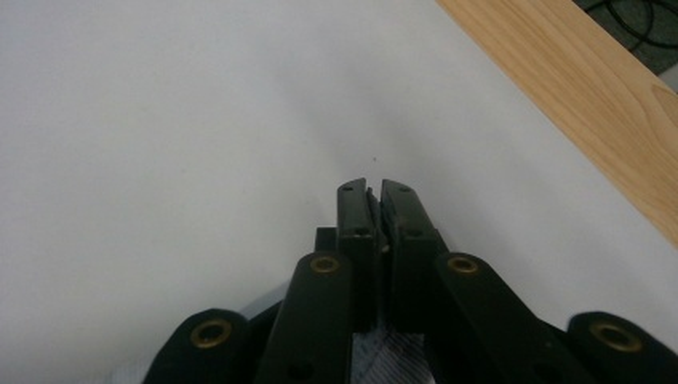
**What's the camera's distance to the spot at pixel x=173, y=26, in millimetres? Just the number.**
165

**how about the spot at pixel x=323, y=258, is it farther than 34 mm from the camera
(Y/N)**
Y

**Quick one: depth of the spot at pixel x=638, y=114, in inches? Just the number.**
7.6

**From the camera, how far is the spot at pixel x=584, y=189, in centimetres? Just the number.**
15.2

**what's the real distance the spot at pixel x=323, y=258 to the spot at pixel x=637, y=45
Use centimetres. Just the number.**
143.0

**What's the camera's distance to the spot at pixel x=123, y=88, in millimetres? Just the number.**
152

